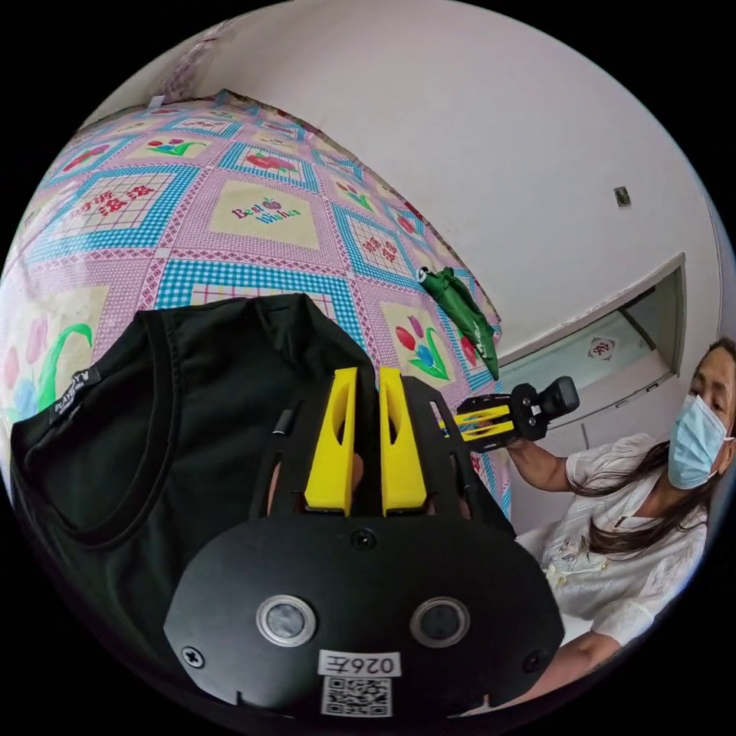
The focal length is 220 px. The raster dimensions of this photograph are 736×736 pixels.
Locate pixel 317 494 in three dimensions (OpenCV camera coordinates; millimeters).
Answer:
(-17, 39, 62)

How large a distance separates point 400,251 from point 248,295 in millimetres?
491

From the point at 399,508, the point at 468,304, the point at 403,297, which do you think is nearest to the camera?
the point at 399,508

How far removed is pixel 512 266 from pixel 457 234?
1.025ft

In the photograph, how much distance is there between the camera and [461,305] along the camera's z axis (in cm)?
68.1

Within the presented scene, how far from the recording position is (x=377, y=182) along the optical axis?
76.0 cm

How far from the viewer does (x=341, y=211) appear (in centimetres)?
43.6

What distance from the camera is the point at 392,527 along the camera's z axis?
49 mm

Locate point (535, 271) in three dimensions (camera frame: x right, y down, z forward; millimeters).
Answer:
(807, -507, 799)

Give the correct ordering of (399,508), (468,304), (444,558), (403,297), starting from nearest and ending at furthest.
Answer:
(444,558) < (399,508) < (403,297) < (468,304)

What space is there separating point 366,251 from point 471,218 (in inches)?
28.11

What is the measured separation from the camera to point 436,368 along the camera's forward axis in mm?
419

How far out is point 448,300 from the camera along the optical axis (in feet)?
1.841

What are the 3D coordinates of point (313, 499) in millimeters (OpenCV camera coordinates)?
(-18, 40, 61)

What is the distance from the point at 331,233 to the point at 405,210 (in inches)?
26.89

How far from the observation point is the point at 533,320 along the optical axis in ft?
3.262

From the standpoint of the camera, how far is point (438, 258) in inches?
31.11

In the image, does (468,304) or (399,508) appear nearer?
(399,508)

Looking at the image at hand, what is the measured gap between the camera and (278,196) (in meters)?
0.312

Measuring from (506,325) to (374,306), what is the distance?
43.02 inches

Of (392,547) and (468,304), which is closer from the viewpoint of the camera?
(392,547)

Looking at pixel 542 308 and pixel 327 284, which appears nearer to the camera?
pixel 327 284

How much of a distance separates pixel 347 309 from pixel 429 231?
865 mm
